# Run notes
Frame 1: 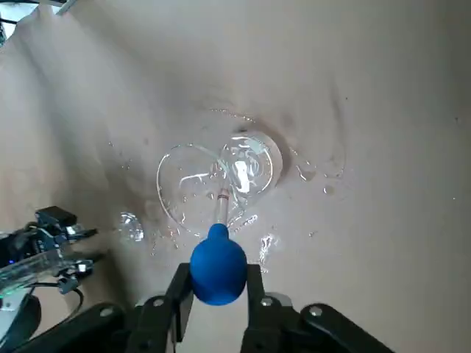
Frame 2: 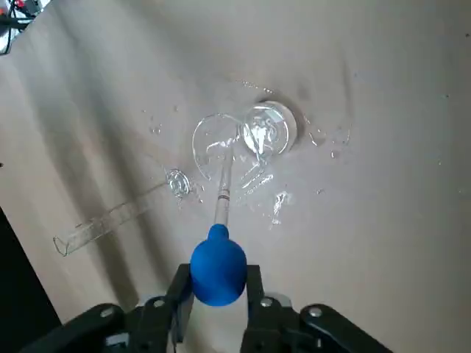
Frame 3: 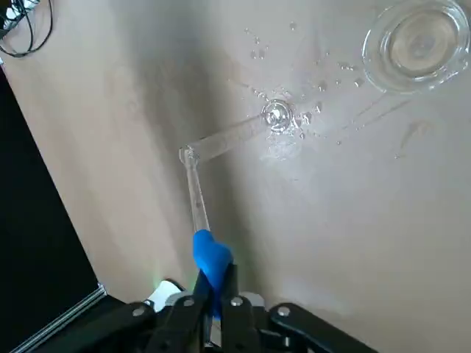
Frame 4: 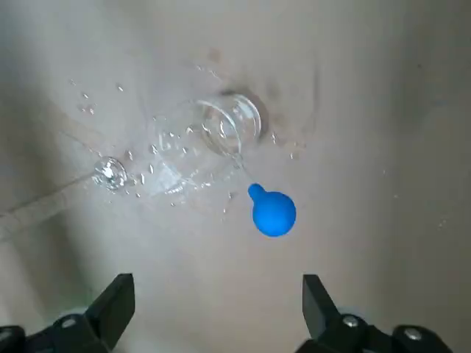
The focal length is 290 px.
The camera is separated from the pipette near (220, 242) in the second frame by 5.7 in.
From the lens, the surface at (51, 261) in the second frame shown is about 46.5 in away.
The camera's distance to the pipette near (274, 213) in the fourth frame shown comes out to 8.2 in.
